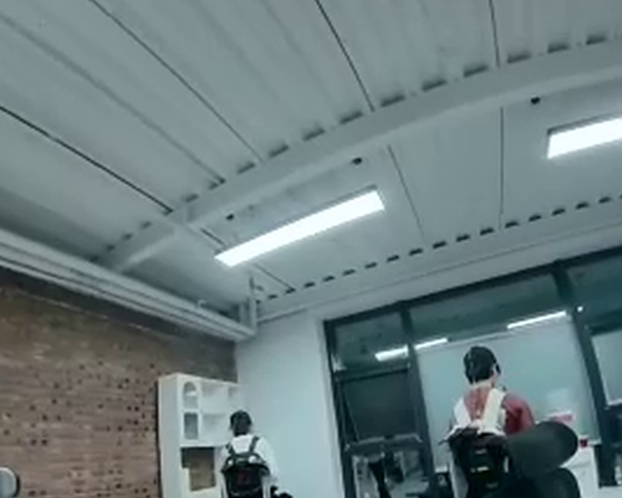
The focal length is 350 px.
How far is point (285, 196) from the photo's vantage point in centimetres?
255.0

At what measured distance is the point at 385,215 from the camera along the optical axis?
2.90 meters

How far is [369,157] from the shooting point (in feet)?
7.57

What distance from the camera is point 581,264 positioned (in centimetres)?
312.8

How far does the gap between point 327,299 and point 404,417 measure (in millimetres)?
1489

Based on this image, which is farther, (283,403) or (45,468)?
(283,403)

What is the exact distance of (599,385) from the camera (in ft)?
8.35

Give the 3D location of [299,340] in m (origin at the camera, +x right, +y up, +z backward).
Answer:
(-0.123, -1.007, -3.770)

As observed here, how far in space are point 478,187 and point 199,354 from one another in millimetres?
3056

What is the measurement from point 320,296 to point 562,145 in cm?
262.5

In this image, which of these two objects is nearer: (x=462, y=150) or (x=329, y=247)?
(x=462, y=150)

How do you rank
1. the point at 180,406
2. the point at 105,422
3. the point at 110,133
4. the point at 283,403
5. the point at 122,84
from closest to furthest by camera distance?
the point at 122,84, the point at 110,133, the point at 105,422, the point at 180,406, the point at 283,403

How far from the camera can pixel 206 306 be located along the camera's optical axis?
393.8 centimetres

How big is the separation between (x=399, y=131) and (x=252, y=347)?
2.97m

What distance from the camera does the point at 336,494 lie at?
9.425ft

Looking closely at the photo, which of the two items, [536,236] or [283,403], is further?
[283,403]

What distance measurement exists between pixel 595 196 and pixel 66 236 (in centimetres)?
446.5

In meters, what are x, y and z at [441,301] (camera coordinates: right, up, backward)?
(1.400, -0.518, -3.636)

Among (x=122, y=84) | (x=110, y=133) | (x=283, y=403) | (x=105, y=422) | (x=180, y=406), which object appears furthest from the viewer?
(x=283, y=403)

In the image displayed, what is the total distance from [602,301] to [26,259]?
475.9 centimetres

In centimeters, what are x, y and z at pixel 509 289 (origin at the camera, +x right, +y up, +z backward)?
(204.3, -33.9, -339.4)

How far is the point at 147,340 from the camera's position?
9.636 ft

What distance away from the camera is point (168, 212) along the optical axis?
2.46m
